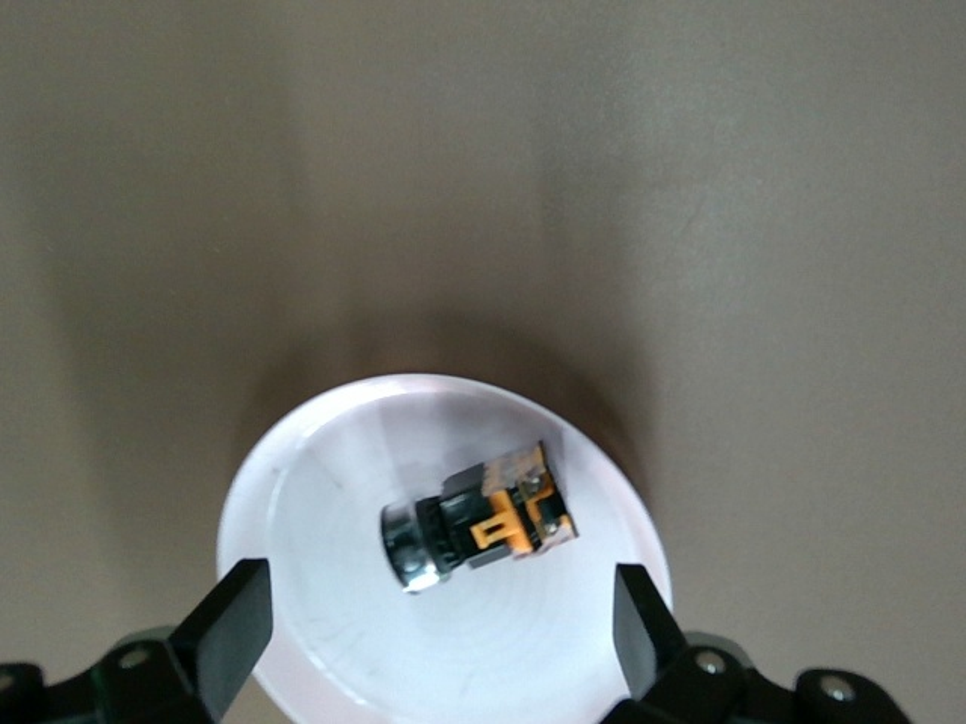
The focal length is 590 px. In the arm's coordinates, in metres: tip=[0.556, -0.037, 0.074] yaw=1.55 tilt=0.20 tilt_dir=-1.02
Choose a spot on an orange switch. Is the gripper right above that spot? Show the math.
Orange switch: pixel (482, 530)
Spot straight below the gripper: (474, 507)
Error right in the image: about 0.003 m
Error up in the image: about -0.006 m
Image right, in the arm's axes = (cos(yaw), sin(yaw)) = (cos(1.55), sin(1.55)) = (0.021, 1.000)
Image up, in the arm's axes = (-sin(yaw), cos(yaw)) = (-1.000, 0.021)
Move = error right * image right + error up * image up = 0.003 * (0.021, 1.000) + (-0.006) * (-1.000, 0.021) = (0.006, 0.003) m
Target = tip + move = (0.556, -0.037) + (0.006, 0.003) = (0.562, -0.034) m
Distance to move = sqrt(0.006^2 + 0.003^2) = 0.007 m
Lined up (within 0.02 m)? 0.007 < 0.02, so yes
